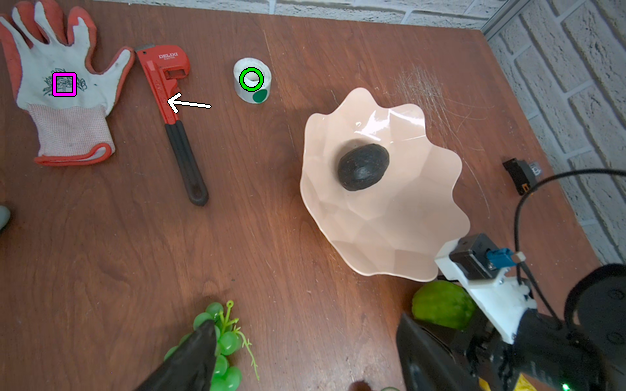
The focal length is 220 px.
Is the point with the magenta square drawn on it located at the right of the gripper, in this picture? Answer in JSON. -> {"value": false}
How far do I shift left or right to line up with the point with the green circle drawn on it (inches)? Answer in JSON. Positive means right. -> {"right_in": -3.2}
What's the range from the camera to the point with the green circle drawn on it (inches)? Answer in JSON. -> {"value_in": 13.3}
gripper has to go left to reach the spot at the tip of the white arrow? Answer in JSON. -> {"value": true}
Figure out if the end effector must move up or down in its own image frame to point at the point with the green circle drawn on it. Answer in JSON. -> {"value": "up"}
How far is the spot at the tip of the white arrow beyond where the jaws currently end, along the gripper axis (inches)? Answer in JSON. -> {"value_in": 10.3}
